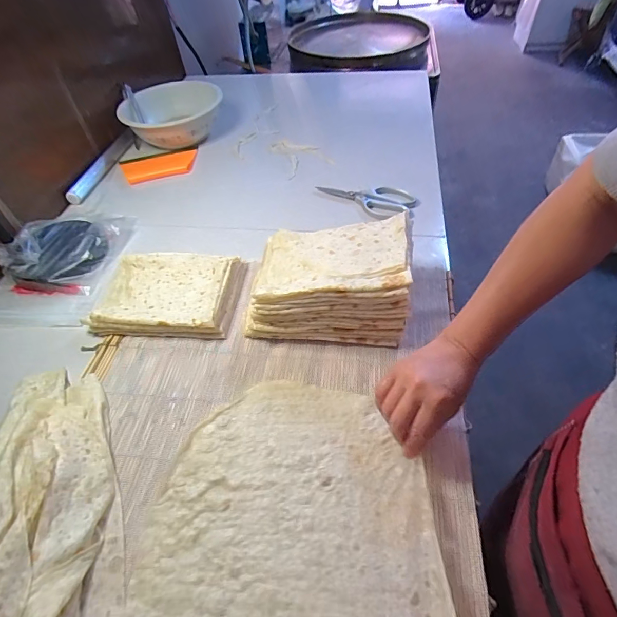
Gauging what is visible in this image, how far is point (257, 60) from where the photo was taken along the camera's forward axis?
1.46m

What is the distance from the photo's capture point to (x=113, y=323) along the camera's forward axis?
582 mm

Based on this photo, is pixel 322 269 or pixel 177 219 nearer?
pixel 322 269

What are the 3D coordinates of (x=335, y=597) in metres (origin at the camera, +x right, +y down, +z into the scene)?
(0.026, 0.276, 0.370)

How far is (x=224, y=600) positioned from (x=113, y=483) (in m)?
0.18

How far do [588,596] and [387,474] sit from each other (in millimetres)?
203

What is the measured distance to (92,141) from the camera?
33.63 inches

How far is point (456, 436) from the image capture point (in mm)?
471

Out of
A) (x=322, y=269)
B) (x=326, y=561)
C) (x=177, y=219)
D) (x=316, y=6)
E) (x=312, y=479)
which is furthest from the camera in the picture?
(x=316, y=6)

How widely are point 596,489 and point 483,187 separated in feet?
8.00

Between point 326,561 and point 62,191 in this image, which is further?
point 62,191

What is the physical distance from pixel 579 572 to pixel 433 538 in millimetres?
142

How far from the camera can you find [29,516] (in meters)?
0.39

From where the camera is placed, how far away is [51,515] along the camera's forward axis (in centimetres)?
40.6

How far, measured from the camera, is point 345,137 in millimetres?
1933

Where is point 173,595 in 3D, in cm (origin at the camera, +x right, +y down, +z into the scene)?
(-13.3, 28.3, 38.2)

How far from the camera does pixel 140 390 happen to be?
1.757 feet

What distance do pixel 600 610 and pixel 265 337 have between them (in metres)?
0.43

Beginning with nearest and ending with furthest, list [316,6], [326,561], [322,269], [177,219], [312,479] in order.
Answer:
[326,561] → [312,479] → [322,269] → [177,219] → [316,6]

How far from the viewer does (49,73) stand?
738 mm

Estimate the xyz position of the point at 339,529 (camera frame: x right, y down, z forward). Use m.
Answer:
(0.033, 0.233, 0.408)

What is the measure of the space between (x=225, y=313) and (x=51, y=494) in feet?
0.98

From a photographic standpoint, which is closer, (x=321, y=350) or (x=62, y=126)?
(x=321, y=350)
